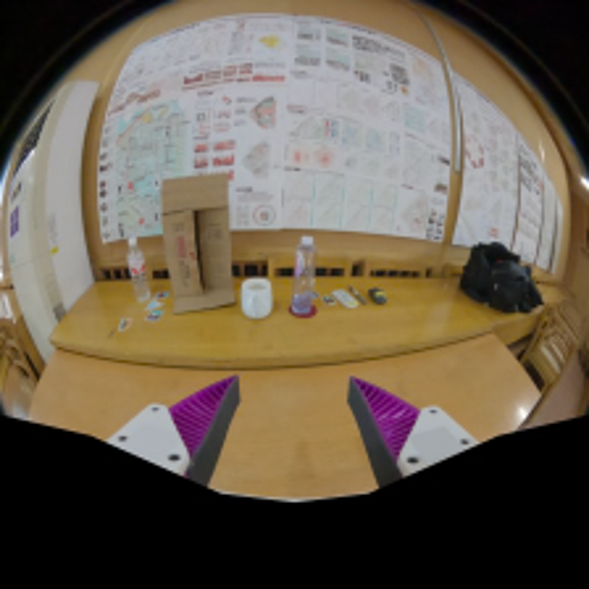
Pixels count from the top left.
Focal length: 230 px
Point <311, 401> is 0 inches above the table.
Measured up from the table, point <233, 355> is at 2 inches.
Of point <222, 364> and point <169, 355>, point <222, 364> is lower.
